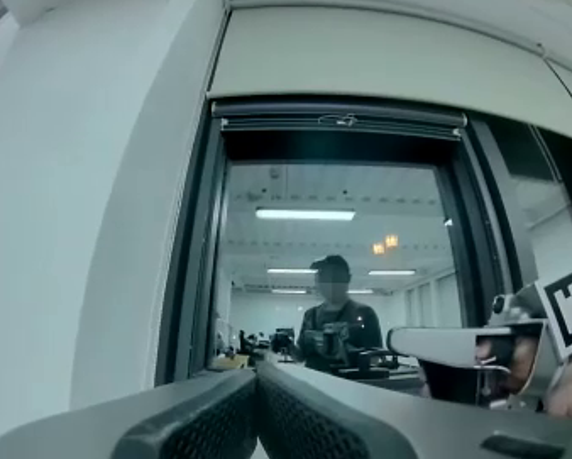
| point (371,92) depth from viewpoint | 69.4 cm |
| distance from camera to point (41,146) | 36.7 cm |
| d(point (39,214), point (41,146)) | 17.9 cm |
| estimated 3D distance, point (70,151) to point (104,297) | 28.2 cm |
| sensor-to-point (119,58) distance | 47.1 cm |
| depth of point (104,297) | 30.5 cm |
